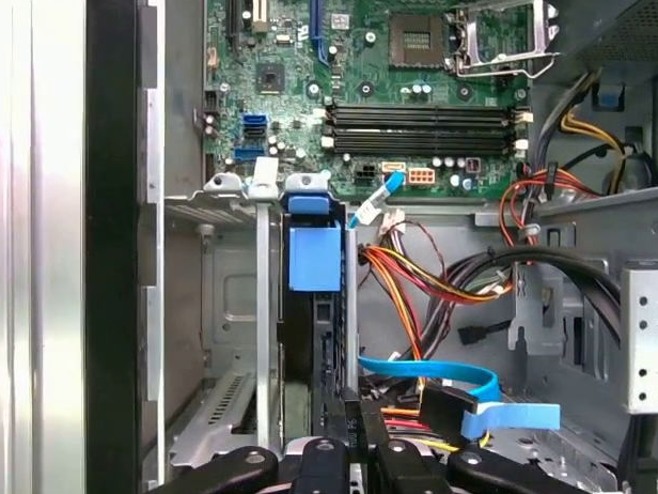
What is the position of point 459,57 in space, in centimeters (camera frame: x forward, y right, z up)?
(31.7, 9.8, 14.2)

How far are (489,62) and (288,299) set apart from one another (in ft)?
0.800

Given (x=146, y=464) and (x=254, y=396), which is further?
(x=254, y=396)

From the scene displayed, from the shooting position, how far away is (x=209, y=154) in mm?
307

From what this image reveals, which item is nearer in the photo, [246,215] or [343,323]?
[343,323]

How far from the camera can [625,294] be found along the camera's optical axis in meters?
0.178

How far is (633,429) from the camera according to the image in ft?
0.633

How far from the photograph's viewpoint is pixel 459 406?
0.123m

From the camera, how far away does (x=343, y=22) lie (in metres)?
0.318

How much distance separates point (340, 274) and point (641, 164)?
299 mm

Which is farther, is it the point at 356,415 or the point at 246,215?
the point at 246,215

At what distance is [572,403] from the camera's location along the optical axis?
26.8 cm

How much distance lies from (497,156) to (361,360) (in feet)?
0.640

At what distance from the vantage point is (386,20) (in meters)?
0.320

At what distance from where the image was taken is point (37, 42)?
0.325m

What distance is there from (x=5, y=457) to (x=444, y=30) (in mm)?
470

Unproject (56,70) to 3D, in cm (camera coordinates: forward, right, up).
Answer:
(32.5, -21.1, 13.7)

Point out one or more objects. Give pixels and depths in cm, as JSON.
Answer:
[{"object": "disk", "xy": [314, 314], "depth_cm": 17.9}]
